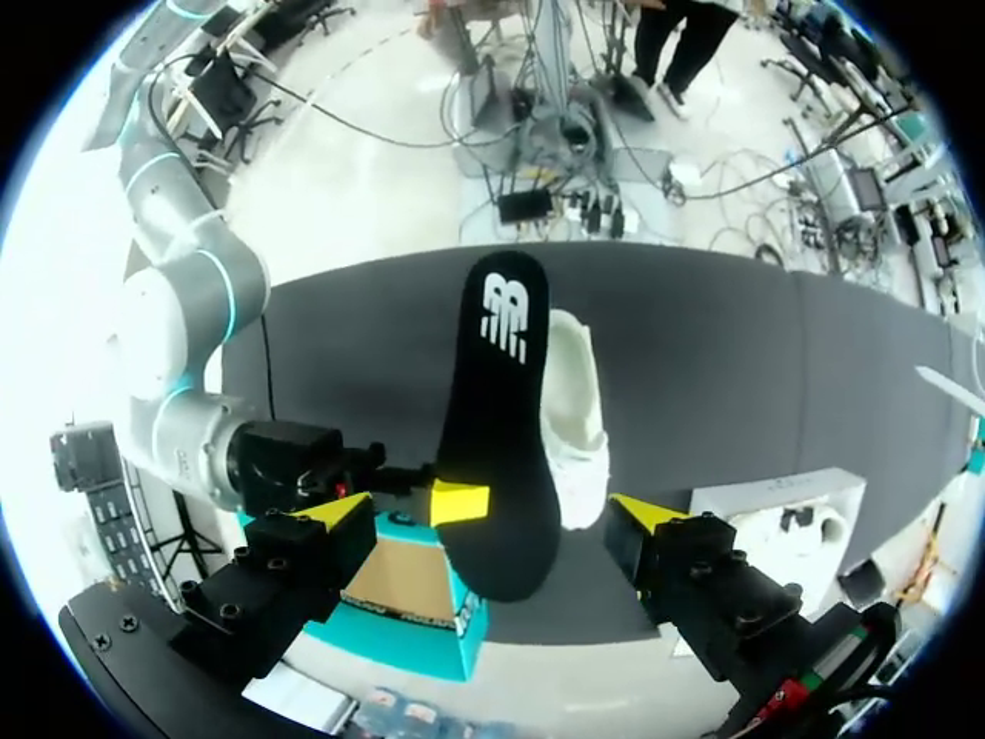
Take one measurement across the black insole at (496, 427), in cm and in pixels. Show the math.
Real size ≈ 6.1 cm
Opposite edges: (443, 430), (538, 425)
Apparent size = √((538 - 443)² + (430 - 425)²) = 95 px
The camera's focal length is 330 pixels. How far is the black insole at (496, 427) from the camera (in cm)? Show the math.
Distance = focal length · real size / apparent size = 330 · 6.1 / 95 = 21.2 cm
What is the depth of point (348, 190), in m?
1.36
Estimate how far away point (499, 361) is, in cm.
20.4
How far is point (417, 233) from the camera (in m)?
1.29
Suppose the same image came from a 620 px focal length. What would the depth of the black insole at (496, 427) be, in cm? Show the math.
Distance = focal length · real size / apparent size = 620 · 6.1 / 95 = 39.8 cm
